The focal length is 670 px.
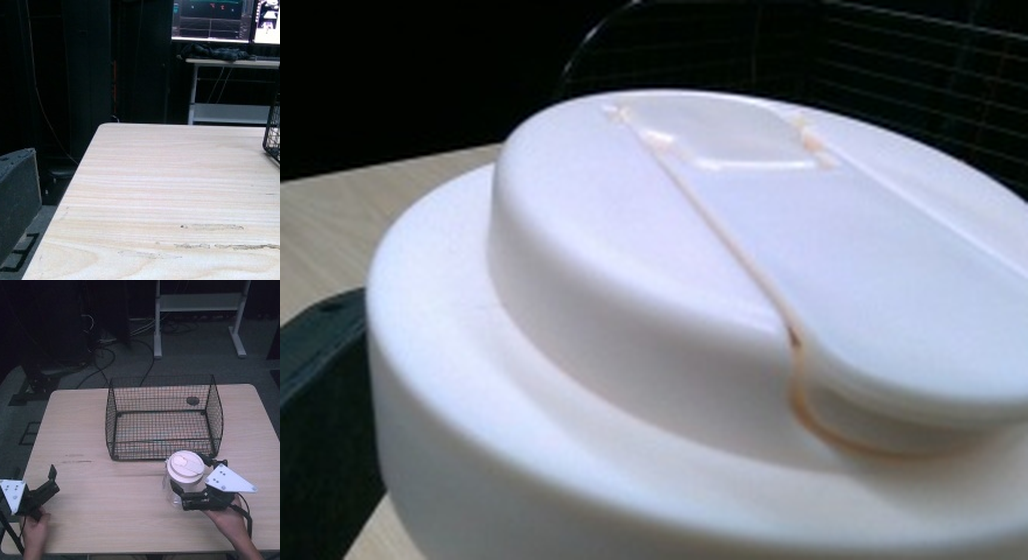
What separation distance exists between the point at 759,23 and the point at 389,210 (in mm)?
1292

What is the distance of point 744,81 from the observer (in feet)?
5.305

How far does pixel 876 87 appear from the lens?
160.8 cm

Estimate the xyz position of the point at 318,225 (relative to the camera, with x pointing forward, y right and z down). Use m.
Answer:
(0.432, -0.216, -0.036)

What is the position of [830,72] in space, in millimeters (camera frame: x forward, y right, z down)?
(1658, 447, -529)

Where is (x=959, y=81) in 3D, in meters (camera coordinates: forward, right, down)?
(1.589, 0.746, -0.488)

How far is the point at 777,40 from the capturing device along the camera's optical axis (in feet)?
5.316

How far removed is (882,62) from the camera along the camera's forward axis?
62.31 inches

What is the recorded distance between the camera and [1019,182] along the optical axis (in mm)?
1610

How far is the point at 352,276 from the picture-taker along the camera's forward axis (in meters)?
0.379

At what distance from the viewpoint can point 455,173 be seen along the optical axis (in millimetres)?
532

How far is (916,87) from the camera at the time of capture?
1.516 meters

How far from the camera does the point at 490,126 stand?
1320 mm
